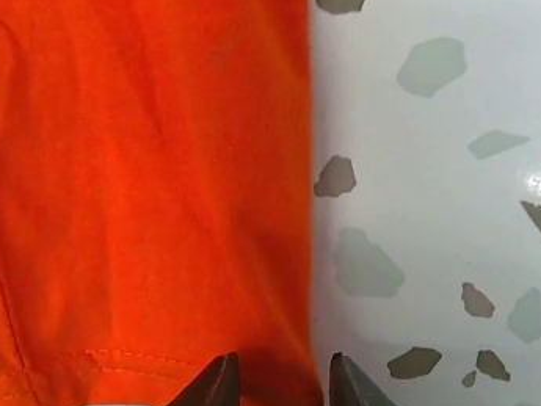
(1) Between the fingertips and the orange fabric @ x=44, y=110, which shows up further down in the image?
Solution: the fingertips
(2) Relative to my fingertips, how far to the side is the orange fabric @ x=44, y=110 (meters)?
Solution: 0.058 m left
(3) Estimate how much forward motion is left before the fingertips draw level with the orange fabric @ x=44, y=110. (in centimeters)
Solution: 4.8 cm
